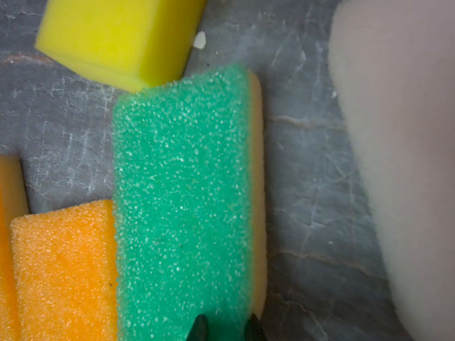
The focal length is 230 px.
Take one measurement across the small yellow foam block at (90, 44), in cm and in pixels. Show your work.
True size ≈ 7.7 cm
Opposite edges: (35, 44), (191, 44)
Size in pixels = 191 - 35 = 156 px
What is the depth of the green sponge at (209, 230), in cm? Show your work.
True size ≈ 6.8 cm
Opposite edges: (116, 234), (264, 229)
Size in pixels = √((264 - 116)² + (234 - 229)²) = 148 px
Distance from the camera = focal length × true size / size in pixels = 230 × 6.8 / 148 = 10.6 cm
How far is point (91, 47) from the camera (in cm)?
10.3
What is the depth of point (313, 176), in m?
0.100
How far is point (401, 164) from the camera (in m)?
0.089
